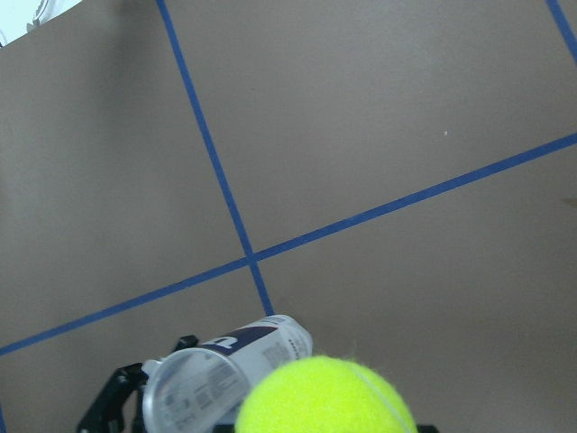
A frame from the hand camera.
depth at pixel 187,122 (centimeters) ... 50.6
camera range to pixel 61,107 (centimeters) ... 55.0
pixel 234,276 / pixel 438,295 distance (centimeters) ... 22.2
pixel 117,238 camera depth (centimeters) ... 51.7
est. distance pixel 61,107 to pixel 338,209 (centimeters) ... 39.2
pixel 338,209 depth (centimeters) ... 45.6
